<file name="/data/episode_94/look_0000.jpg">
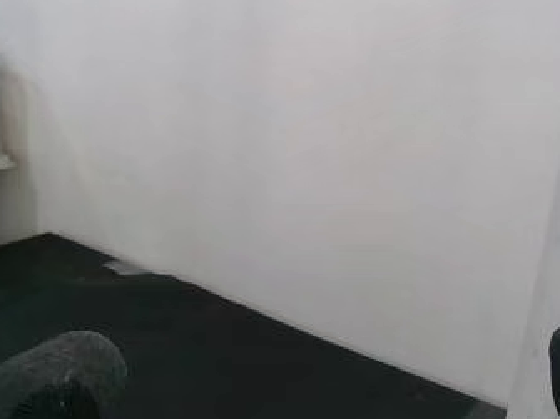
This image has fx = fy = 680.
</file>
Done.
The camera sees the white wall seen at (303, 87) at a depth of 63.9cm.
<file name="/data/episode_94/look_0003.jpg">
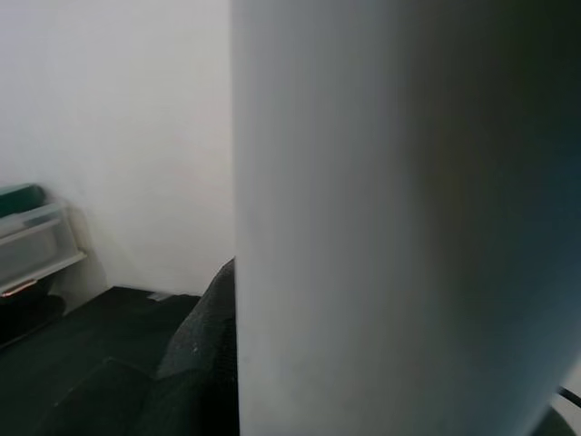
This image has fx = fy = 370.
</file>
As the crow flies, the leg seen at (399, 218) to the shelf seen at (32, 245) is 91.4cm.
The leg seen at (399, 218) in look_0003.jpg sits 10.9cm from the camera.
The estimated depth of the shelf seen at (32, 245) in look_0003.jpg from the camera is 79.3cm.
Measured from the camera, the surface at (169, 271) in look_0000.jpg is 79.8cm away.
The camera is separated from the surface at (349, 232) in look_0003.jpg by 11.8cm.
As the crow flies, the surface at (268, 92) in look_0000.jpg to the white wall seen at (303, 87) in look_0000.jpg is 4.1cm.
